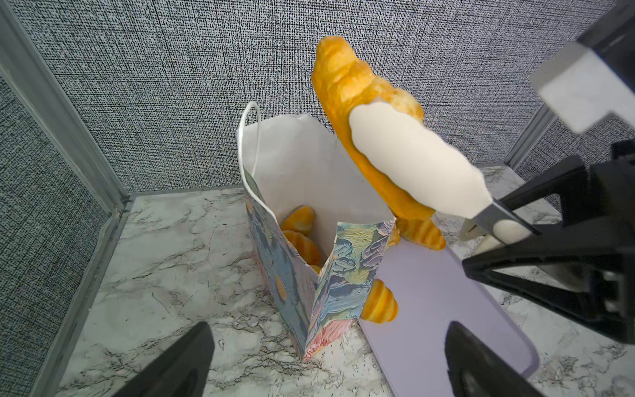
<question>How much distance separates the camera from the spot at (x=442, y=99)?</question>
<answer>The range from the camera to the spot at (x=442, y=99) is 62.3 cm.</answer>
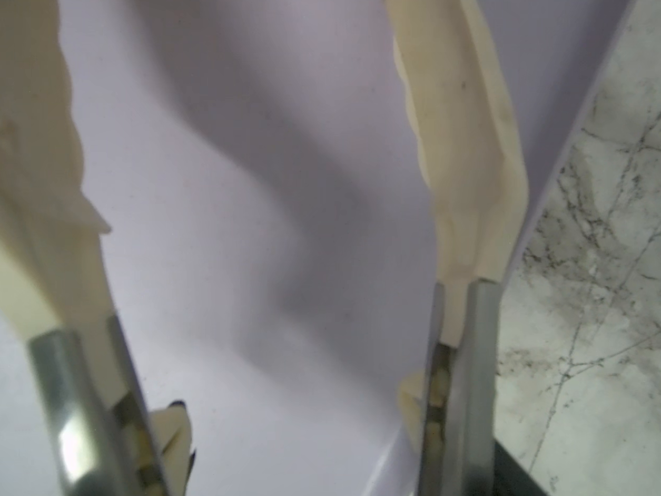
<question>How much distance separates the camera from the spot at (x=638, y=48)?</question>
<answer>The range from the camera to the spot at (x=638, y=48) is 13.5 cm.</answer>
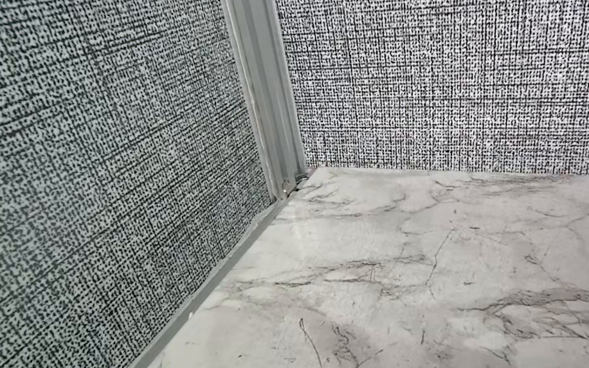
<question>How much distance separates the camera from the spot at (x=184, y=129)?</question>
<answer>The range from the camera to the spot at (x=184, y=129) is 45.7 cm.</answer>
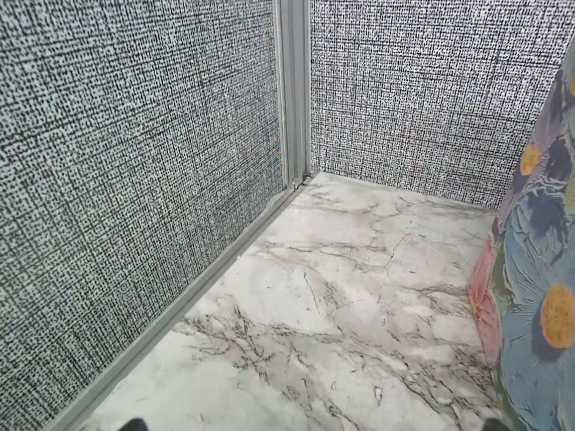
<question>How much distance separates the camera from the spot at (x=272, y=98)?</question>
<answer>The range from the camera to the spot at (x=272, y=98) is 56.1 cm.</answer>
